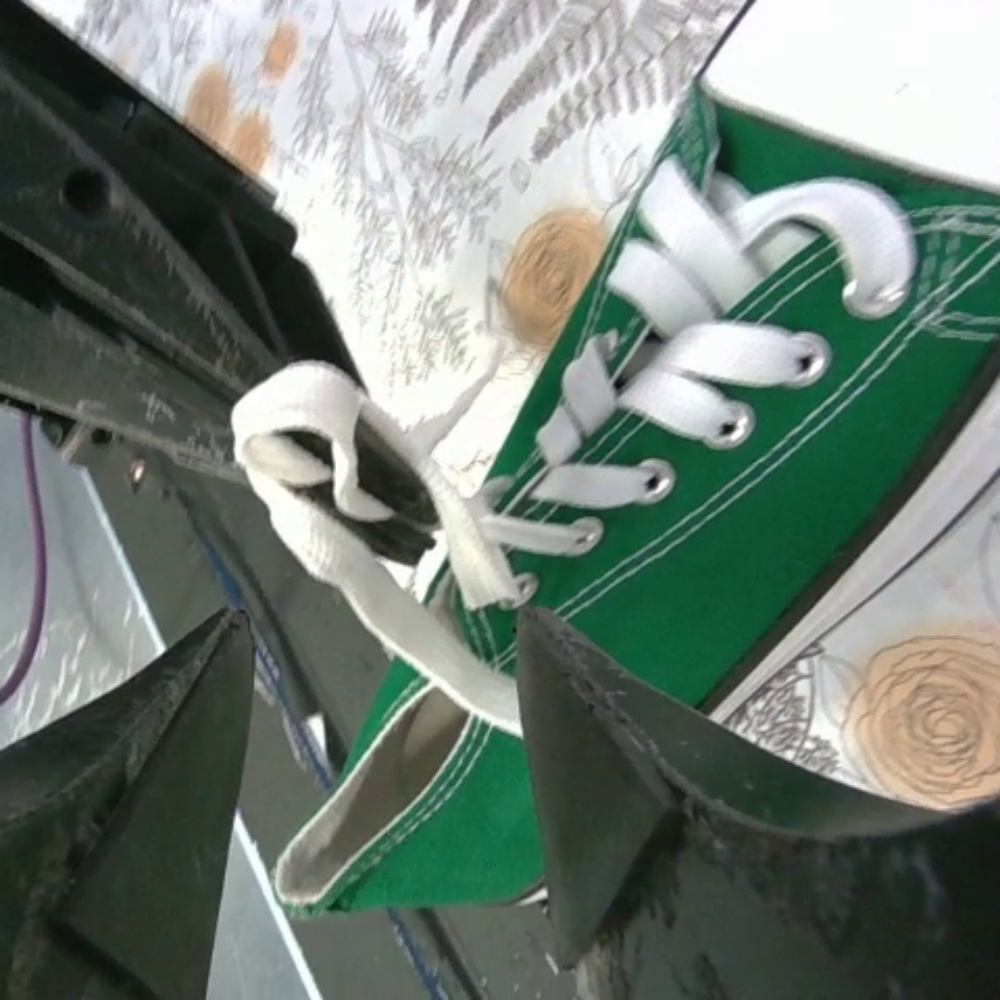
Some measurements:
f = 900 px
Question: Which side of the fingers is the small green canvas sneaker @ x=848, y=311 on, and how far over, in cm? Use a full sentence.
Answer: The arm's lateral step to align the jaws with the small green canvas sneaker @ x=848, y=311 is 8.3 cm right.

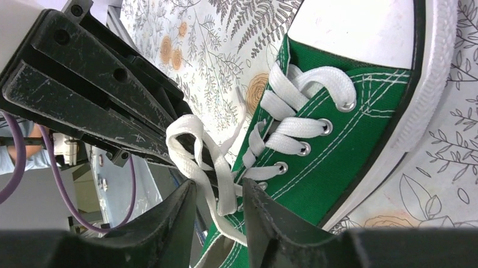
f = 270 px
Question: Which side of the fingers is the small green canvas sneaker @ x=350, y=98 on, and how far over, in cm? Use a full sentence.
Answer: The arm's lateral step to align the jaws with the small green canvas sneaker @ x=350, y=98 is 6.3 cm right.

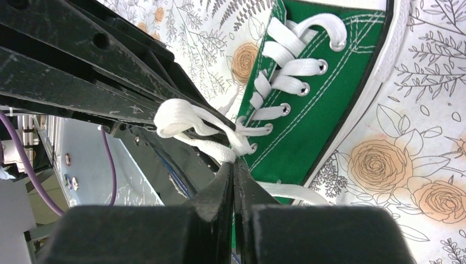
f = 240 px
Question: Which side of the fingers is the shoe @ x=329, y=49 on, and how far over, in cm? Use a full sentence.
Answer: The arm's lateral step to align the jaws with the shoe @ x=329, y=49 is 5.9 cm right.

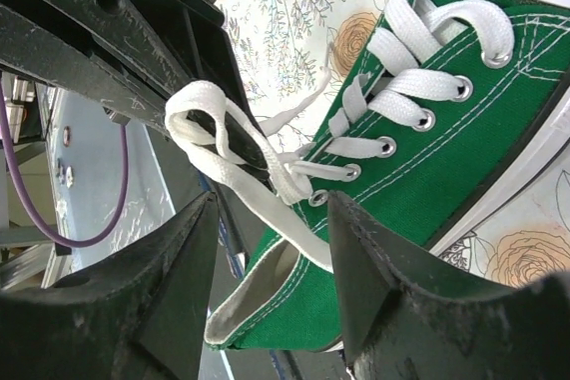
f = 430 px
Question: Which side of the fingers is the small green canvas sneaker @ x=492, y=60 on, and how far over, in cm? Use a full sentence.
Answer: The arm's lateral step to align the jaws with the small green canvas sneaker @ x=492, y=60 is 7.7 cm right.

